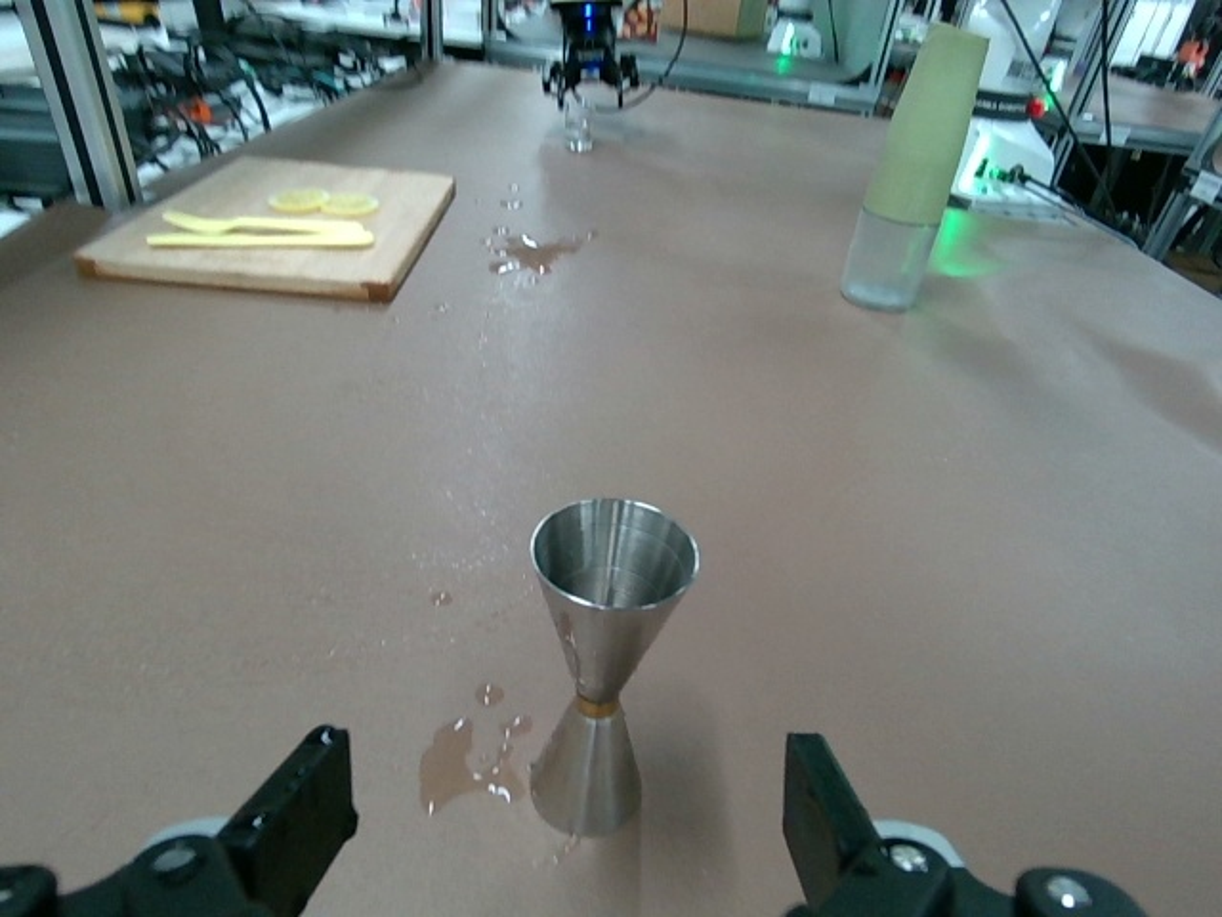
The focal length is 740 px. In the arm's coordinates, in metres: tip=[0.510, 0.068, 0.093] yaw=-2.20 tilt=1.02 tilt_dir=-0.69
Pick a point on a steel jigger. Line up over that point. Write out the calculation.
Steel jigger: pixel (617, 564)
Going straight down, the gripper lands: below the picture
Gap right in the picture: about 0.012 m
Gap up in the picture: about 0.072 m
Picture right, in the arm's axes = (cos(yaw), sin(yaw)) = (cos(-2.20), sin(-2.20)) = (-0.589, -0.808)
Picture up, in the arm's axes = (-sin(yaw), cos(yaw)) = (0.808, -0.589)
Move = gap right * picture right + gap up * picture up = 0.012 * (-0.589, -0.808) + 0.072 * (0.808, -0.589) = (0.051, -0.052) m
Target = tip + move = (0.510, 0.068) + (0.051, -0.052) = (0.561, 0.016) m
Distance to move = sqrt(0.051^2 + (-0.052)^2) = 0.073 m
Lined up before the move (within 0.02 m)? 0.073 >= 0.02, so no
